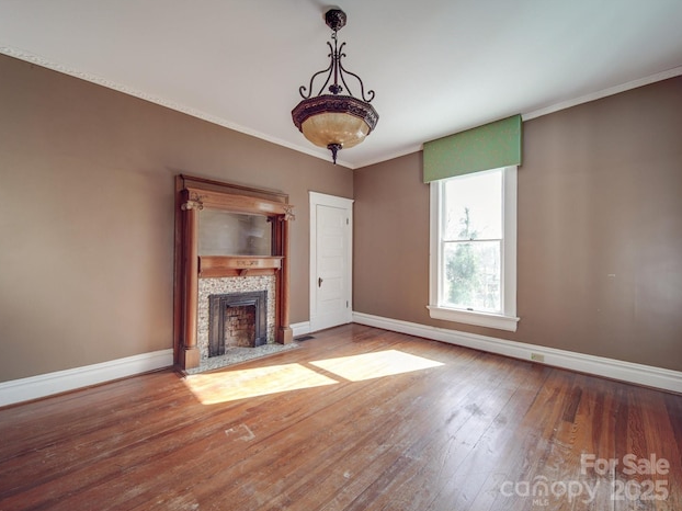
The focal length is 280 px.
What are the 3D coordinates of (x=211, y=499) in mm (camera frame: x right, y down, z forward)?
(-675, 1269, 1484)

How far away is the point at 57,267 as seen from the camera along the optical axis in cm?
261

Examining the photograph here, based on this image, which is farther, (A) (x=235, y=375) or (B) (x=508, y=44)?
(A) (x=235, y=375)

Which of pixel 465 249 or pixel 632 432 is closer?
pixel 632 432

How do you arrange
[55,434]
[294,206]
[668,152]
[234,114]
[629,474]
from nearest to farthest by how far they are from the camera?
[629,474]
[55,434]
[668,152]
[234,114]
[294,206]

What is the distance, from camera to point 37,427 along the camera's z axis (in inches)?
82.8

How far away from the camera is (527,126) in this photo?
3407 mm

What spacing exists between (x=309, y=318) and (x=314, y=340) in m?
0.47

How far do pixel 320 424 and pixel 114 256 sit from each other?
261cm

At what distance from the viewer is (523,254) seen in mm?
3429

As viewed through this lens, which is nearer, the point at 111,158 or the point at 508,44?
the point at 508,44

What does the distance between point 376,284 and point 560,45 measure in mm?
3682

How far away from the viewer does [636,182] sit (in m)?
2.75

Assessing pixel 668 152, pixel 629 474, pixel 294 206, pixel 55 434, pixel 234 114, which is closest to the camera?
pixel 629 474

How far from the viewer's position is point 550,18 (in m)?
2.00

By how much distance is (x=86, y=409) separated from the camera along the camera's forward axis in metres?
2.35

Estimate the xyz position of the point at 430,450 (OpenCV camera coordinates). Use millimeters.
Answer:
(588, 1278, 1860)

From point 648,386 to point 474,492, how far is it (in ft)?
8.10

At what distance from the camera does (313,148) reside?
15.0 feet

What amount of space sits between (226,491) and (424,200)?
4.01 metres

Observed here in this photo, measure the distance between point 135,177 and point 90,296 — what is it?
128 centimetres

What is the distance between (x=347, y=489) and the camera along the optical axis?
5.07 ft

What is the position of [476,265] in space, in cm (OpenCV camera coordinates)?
(184, 14, 385)
